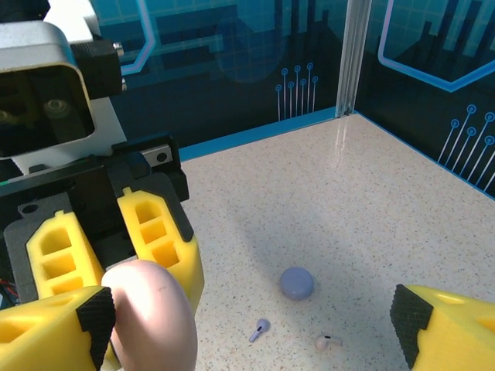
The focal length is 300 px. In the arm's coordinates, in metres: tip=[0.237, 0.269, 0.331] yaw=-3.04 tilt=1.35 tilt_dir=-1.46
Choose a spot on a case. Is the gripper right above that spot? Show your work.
Case: at (151, 317)
Where the gripper would land: below the image
Error right in the image ≈ -0.031 m
Error up in the image ≈ -0.005 m (measured parallel to the ground, though from here the point appears above the landing spot)
Image right, in the arm's axes = (cos(yaw), sin(yaw)) = (cos(-3.04), sin(-3.04)) = (-0.995, -0.101)
Image up, in the arm's axes = (-sin(yaw), cos(yaw)) = (0.101, -0.995)
Move = error right × image right + error up × image up = -0.031 × (-0.995, -0.101) + (-0.005) × (0.101, -0.995) = (0.030, 0.008) m
Target = tip + move = (0.237, 0.269) + (0.030, 0.008) = (0.267, 0.277) m
Length of the move = √(0.030² + 0.008²) = 0.031 m
Lined up (within 0.02 m)? 0.031 ≥ 0.02, so no
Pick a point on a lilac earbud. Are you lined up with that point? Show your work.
Lilac earbud: at (259, 330)
Where the gripper would land: below the image
Error right in the image ≈ -0.005 m
Error up in the image ≈ 0.138 m
Image right, in the arm's axes = (cos(yaw), sin(yaw)) = (cos(-3.04), sin(-3.04)) = (-0.995, -0.101)
Image up, in the arm's axes = (-sin(yaw), cos(yaw)) = (0.101, -0.995)
Move = error right × image right + error up × image up = -0.005 × (-0.995, -0.101) + 0.138 × (0.101, -0.995) = (0.019, -0.137) m
Target = tip + move = (0.237, 0.269) + (0.019, -0.137) = (0.256, 0.132) m
Length of the move = √(0.019² + (-0.137)²) = 0.138 m
Lined up (within 0.02 m)? 0.138 ≥ 0.02, so no
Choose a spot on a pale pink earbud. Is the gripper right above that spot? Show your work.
Pale pink earbud: at (328, 341)
Where the gripper would land: below the image
Error right in the image ≈ 0.081 m
Error up in the image ≈ 0.121 m
Image right, in the arm's axes = (cos(yaw), sin(yaw)) = (cos(-3.04), sin(-3.04)) = (-0.995, -0.101)
Image up, in the arm's axes = (-sin(yaw), cos(yaw)) = (0.101, -0.995)
Move = error right × image right + error up × image up = 0.081 × (-0.995, -0.101) + 0.121 × (0.101, -0.995) = (-0.068, -0.129) m
Target = tip + move = (0.237, 0.269) + (-0.068, -0.129) = (0.169, 0.140) m
Length of the move = √((-0.068)² + (-0.129)²) = 0.146 m
Lined up (within 0.02 m)? 0.146 ≥ 0.02, so no
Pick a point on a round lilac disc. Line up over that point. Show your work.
Round lilac disc: at (296, 283)
Where the gripper would land: below the image
Error right in the image ≈ 0.051 m
Error up in the image ≈ 0.201 m
Image right, in the arm's axes = (cos(yaw), sin(yaw)) = (cos(-3.04), sin(-3.04)) = (-0.995, -0.101)
Image up, in the arm's axes = (-sin(yaw), cos(yaw)) = (0.101, -0.995)
Move = error right × image right + error up × image up = 0.051 × (-0.995, -0.101) + 0.201 × (0.101, -0.995) = (-0.030, -0.205) m
Target = tip + move = (0.237, 0.269) + (-0.030, -0.205) = (0.207, 0.064) m
Length of the move = √((-0.030)² + (-0.205)²) = 0.207 m
Lined up already (within 0.02 m)? 0.207 ≥ 0.02, so no
